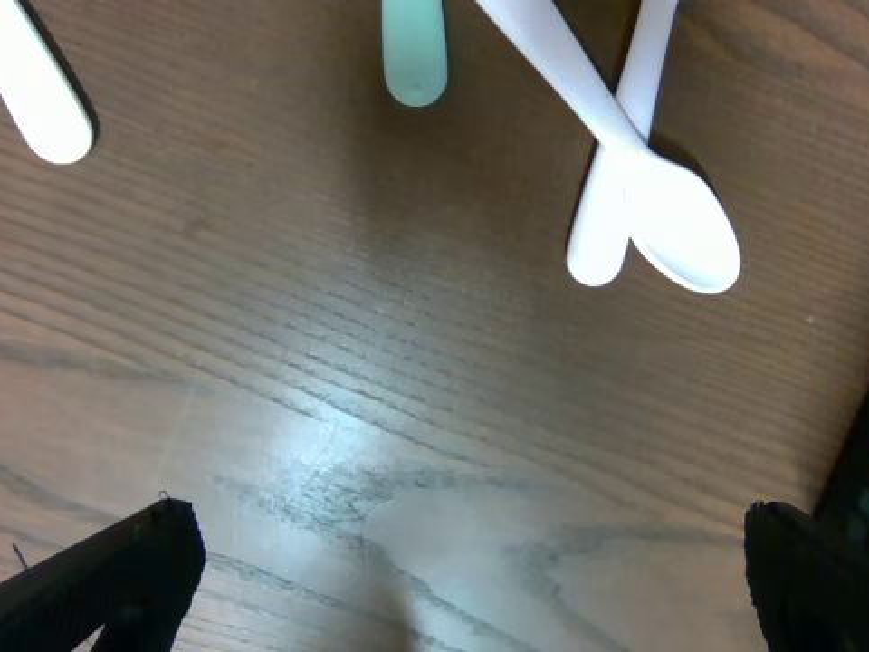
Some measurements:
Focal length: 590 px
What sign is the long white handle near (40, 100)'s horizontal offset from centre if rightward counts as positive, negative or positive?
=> negative
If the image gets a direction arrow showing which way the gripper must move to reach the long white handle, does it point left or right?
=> left
